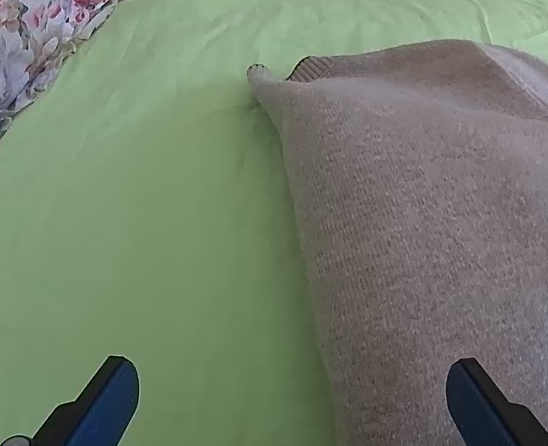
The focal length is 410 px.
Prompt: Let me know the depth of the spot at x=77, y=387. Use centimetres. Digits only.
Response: 20.2

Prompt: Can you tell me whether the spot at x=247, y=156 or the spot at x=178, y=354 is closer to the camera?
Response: spot at x=178, y=354

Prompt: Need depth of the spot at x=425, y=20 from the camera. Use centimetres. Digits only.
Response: 37.4

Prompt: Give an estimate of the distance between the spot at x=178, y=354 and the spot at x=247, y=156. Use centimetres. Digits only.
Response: 14.9

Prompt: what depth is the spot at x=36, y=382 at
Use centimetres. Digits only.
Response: 20.7

